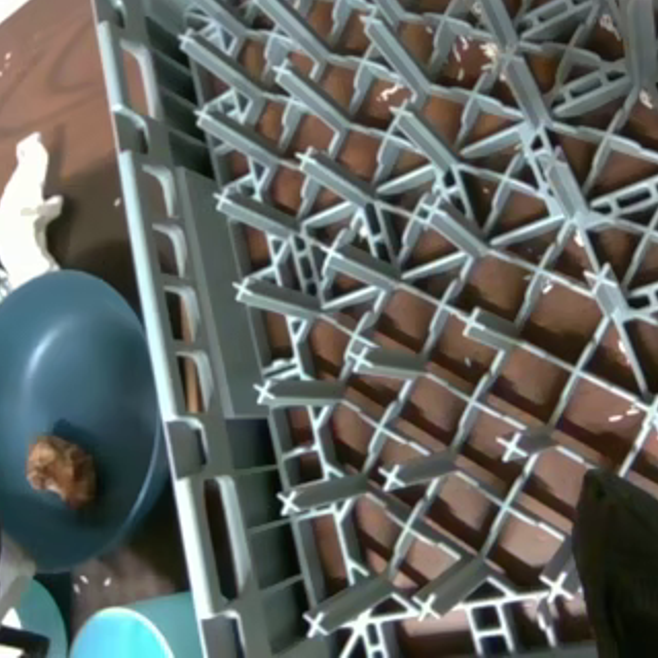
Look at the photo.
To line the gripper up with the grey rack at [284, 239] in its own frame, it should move 1 centimetre to the left and 8 centimetres down.
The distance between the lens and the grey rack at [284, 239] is 42 centimetres.
